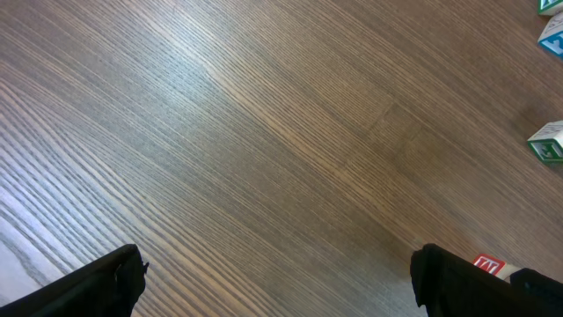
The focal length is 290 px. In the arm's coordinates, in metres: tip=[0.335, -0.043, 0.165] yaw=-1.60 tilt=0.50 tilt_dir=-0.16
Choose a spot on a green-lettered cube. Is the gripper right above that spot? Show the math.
Green-lettered cube: pixel (546, 141)
Going straight down, the gripper lands at: (268, 201)
Gap right in the picture: about 0.265 m
Gap up in the picture: about 0.060 m
Picture right, in the arm's axes = (cos(yaw), sin(yaw)) = (cos(-1.60), sin(-1.60)) = (-0.029, -1.000)
Picture up, in the arm's axes = (-sin(yaw), cos(yaw)) = (1.000, -0.029)
Move = gap right * picture right + gap up * picture up = 0.265 * (-0.029, -1.000) + 0.060 * (1.000, -0.029) = (0.052, -0.267) m
New position = tip + move = (0.335, -0.043) + (0.052, -0.267) = (0.387, -0.310) m
Distance to move = sqrt(0.052^2 + (-0.267)^2) = 0.272 m
Lined up (within 0.02 m)? 0.272 >= 0.02, so no
